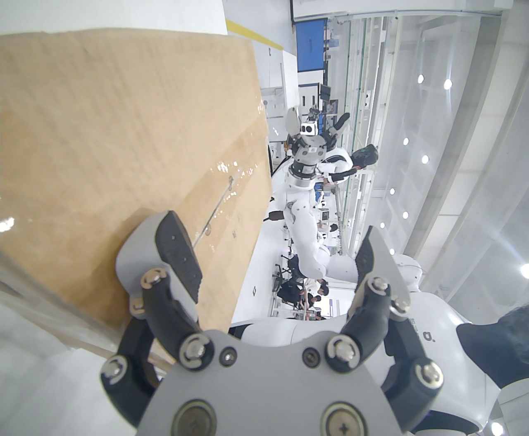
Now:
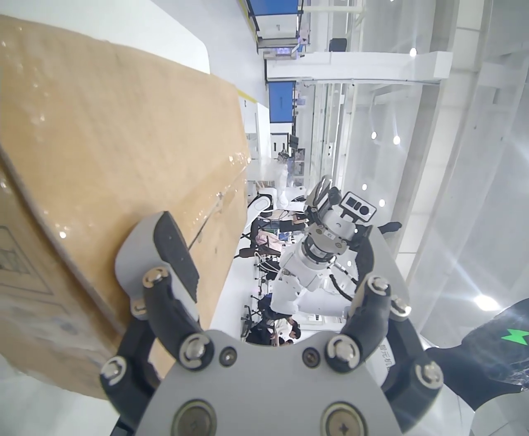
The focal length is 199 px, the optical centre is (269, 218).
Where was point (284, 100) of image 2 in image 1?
[314, 43]
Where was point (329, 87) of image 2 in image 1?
[367, 22]
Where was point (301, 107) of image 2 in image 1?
[333, 49]
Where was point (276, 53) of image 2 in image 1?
out of view
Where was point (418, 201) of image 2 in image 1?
[467, 157]
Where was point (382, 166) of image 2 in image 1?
[428, 116]
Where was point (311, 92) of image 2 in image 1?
[346, 30]
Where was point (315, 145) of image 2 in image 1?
[350, 95]
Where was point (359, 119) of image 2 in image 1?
[403, 60]
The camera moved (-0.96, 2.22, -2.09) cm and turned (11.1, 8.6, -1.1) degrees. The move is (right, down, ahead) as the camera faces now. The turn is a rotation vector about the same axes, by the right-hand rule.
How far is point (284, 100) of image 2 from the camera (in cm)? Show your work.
Same point in image 1: (314, 43)
Lens distortion: too large to triangulate
Estimated depth ≈ 735.2 cm
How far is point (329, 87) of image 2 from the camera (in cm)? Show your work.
Same point in image 1: (367, 22)
Lens distortion: too large to triangulate
Estimated depth ≈ 750.8 cm
